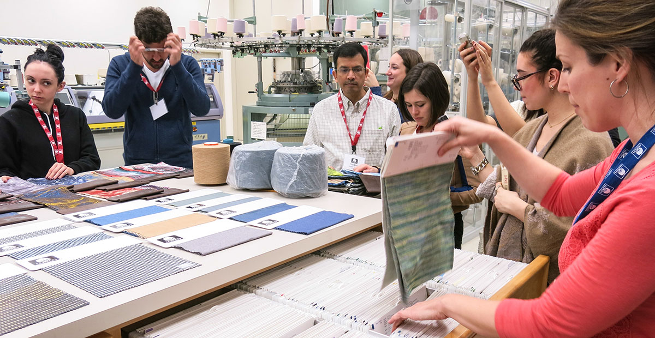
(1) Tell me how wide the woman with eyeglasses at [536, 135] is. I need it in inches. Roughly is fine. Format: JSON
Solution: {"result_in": 18}
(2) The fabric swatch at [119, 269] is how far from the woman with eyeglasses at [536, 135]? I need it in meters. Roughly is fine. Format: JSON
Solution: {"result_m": 1.27}
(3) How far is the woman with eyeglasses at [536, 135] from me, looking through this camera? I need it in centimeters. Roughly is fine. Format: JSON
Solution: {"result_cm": 188}
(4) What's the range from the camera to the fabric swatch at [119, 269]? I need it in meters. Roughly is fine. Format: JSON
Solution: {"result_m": 1.41}
